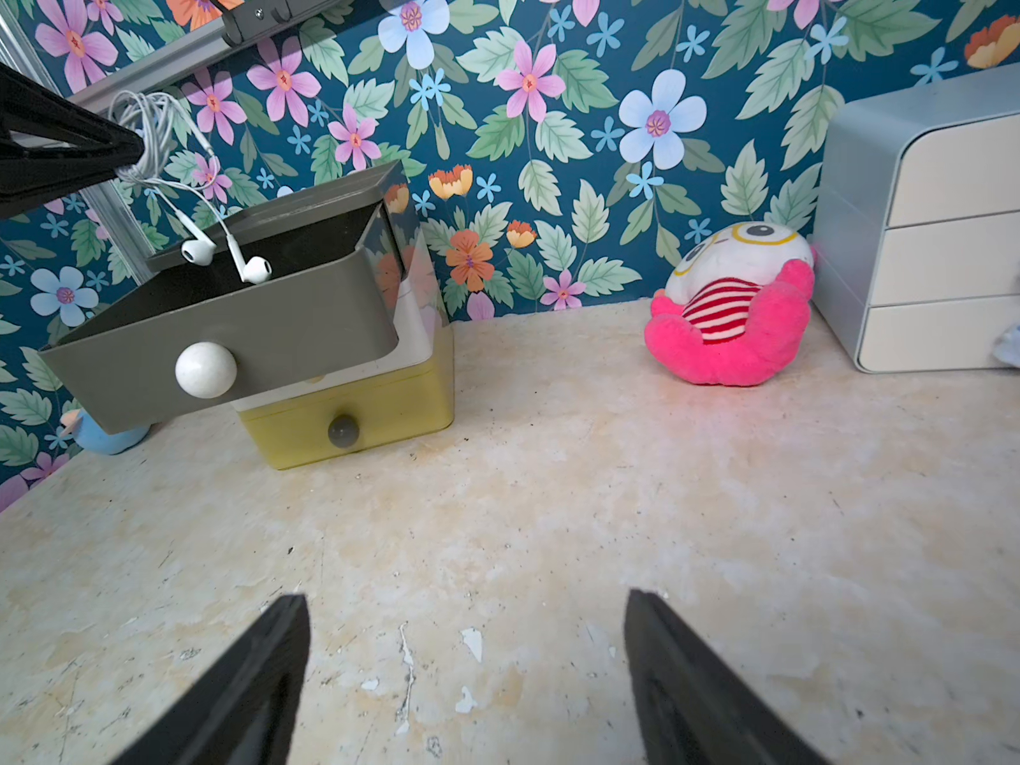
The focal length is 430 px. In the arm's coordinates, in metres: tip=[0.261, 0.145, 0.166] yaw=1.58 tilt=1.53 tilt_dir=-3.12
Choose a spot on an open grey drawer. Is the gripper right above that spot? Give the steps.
Open grey drawer: pixel (285, 324)
Spot straight below the gripper: below the image
Gap right in the image ~ -0.094 m
Gap up in the image ~ 0.163 m
Image right, in the arm's axes = (cos(yaw), sin(yaw)) = (cos(1.58), sin(1.58)) = (-0.009, 1.000)
Image up, in the arm's axes = (-sin(yaw), cos(yaw)) = (-1.000, -0.009)
Move = gap right * image right + gap up * image up = -0.094 * (-0.009, 1.000) + 0.163 * (-1.000, -0.009) = (-0.162, -0.095) m
Goal = tip + move = (0.261, 0.145) + (-0.162, -0.095) = (0.099, 0.050) m
Length of the move = sqrt((-0.162)**2 + (-0.095)**2) = 0.188 m
Lined up (within 0.02 m)? 0.188 >= 0.02, so no
